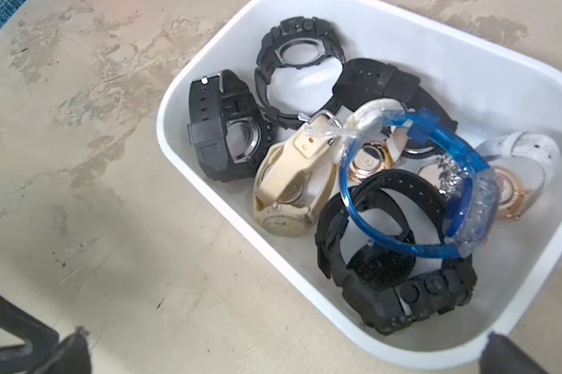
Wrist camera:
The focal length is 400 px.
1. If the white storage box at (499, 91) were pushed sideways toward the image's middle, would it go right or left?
Left.
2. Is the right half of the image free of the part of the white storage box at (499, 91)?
No.
